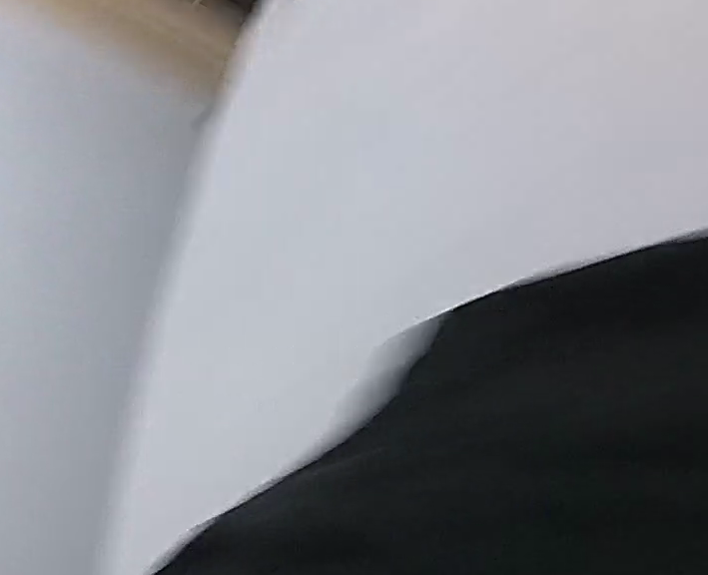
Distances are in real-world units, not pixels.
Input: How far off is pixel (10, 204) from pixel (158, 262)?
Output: That's roughly 47.1 cm.
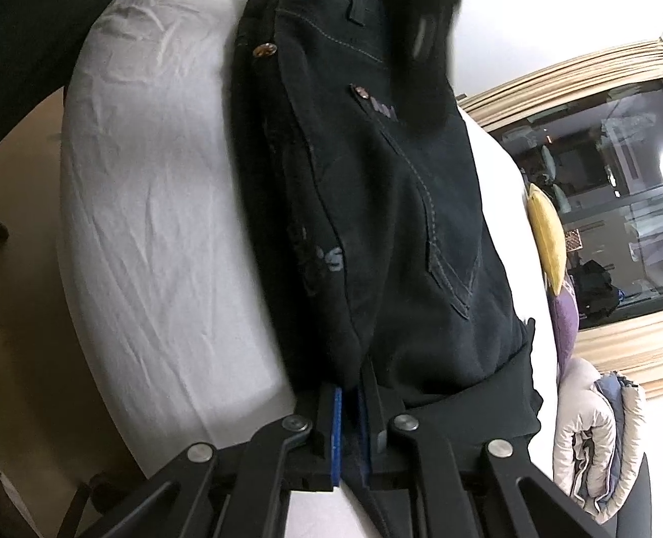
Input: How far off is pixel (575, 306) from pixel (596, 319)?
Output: That's roughly 131.9 cm.
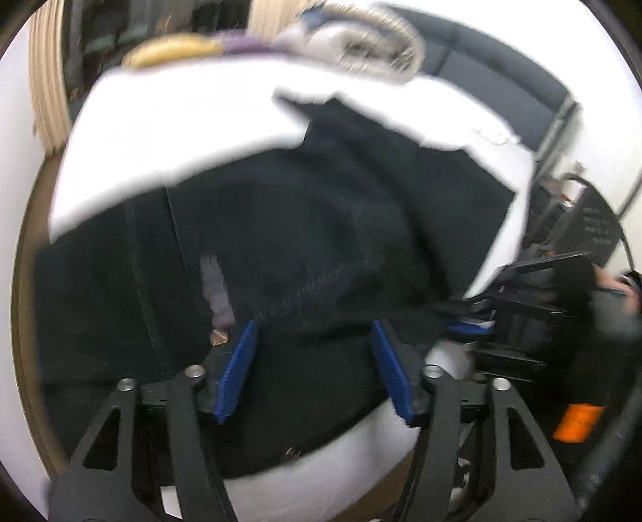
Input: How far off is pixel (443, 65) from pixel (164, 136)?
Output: That's roughly 192.4 cm.
